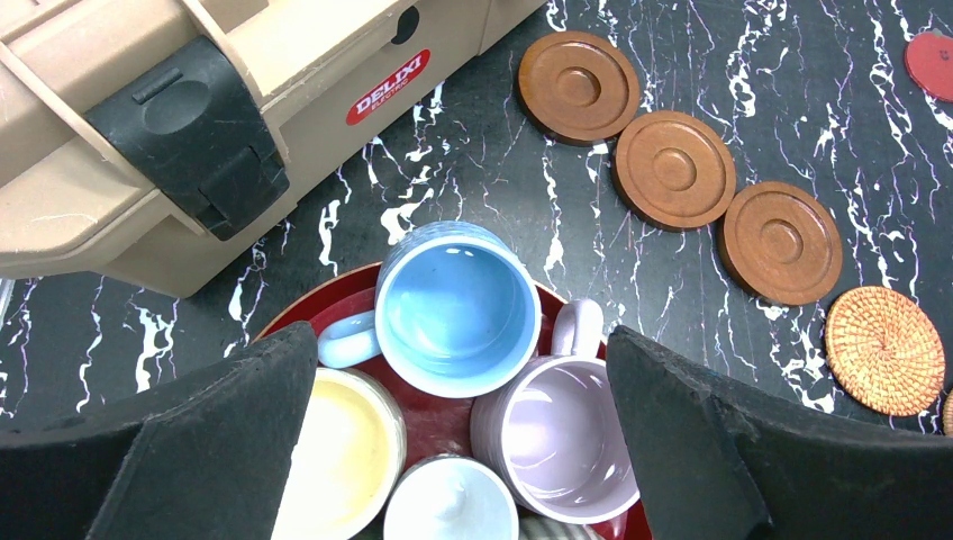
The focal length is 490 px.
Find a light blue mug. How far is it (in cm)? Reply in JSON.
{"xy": [451, 323], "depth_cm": 33.1}
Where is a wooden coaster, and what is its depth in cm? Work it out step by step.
Pixel: (673, 169)
Opposite edges: (618, 143), (731, 200)
Size in the image = sqrt((731 - 618)^2 + (200 - 143)^2) = 127 px
True size: about 10.7 cm
Depth = focal length * true size / size in the image = 490 * 10.7 / 127 = 41.3 cm
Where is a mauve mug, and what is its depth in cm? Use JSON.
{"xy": [547, 439], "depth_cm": 33.4}
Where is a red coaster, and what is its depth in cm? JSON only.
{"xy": [927, 56], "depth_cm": 49.4}
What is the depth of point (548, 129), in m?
0.409
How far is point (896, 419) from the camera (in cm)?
38.9
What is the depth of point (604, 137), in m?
0.411
